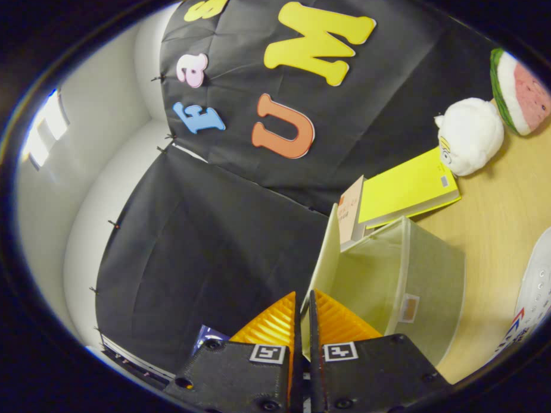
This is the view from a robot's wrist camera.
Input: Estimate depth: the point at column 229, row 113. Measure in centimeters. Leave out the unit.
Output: 77
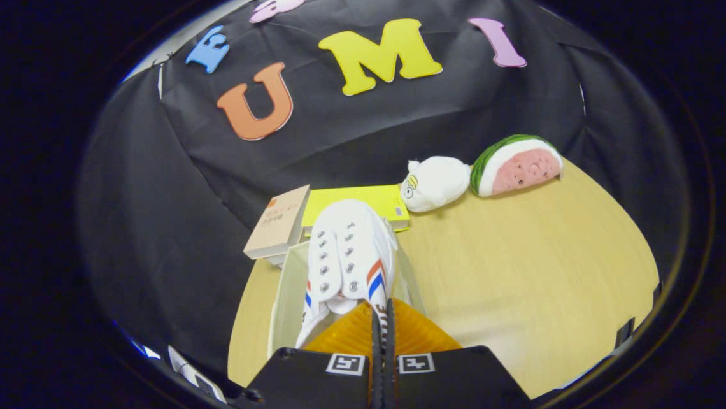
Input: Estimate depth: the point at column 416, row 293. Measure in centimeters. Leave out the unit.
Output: 32
